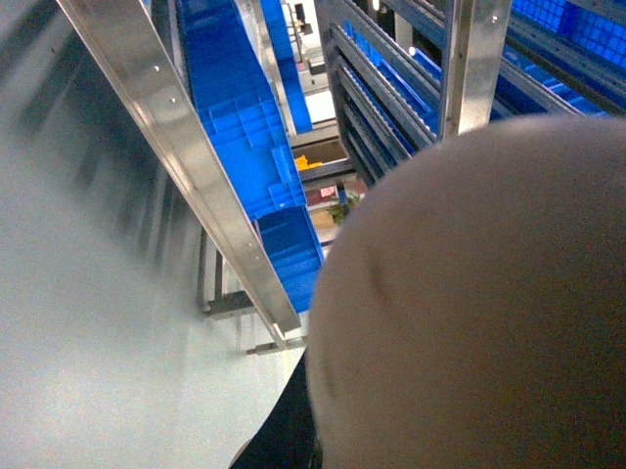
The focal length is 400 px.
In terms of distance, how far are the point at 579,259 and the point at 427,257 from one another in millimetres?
22

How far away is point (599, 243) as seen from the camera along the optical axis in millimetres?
60

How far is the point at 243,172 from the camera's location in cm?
83.9

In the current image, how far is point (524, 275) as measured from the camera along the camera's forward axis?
6.0 cm

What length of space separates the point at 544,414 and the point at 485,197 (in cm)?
3.4

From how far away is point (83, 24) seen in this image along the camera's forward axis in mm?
521

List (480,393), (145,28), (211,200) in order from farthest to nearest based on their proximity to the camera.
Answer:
(211,200)
(145,28)
(480,393)

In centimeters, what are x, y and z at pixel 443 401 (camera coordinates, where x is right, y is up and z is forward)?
(1.9, -2.5, 6.2)

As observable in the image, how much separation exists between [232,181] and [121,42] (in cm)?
34.3

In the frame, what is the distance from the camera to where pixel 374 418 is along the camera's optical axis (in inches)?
2.73

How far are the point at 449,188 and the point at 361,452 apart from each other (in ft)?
0.166

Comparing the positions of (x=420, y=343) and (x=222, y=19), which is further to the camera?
(x=222, y=19)

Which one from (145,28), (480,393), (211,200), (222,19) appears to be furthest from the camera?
(222,19)

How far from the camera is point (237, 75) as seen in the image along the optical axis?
815 mm

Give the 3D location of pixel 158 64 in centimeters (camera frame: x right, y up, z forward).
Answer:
(-24.6, 27.0, 59.1)

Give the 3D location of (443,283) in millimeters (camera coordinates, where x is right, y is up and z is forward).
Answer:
(20, -7, 64)

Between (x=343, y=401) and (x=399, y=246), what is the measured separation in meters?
0.031

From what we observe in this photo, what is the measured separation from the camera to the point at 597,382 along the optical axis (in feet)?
0.184

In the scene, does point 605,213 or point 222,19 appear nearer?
point 605,213

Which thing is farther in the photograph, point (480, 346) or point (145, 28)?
point (145, 28)

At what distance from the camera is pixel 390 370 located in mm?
67

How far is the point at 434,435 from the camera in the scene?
6.3 centimetres
